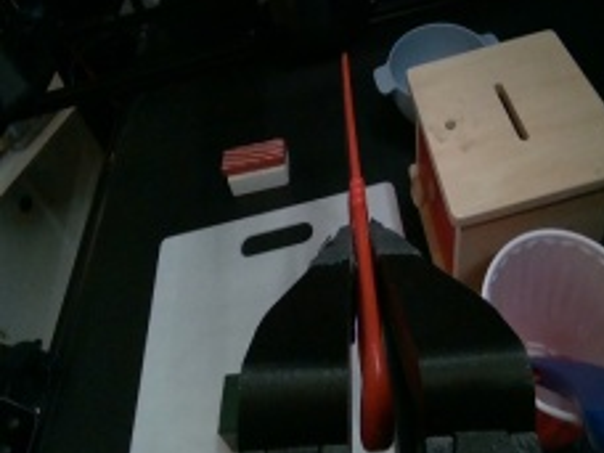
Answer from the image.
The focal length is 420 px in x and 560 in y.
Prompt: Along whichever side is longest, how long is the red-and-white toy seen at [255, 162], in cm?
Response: 7.4 cm

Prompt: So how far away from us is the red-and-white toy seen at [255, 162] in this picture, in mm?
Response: 482 mm

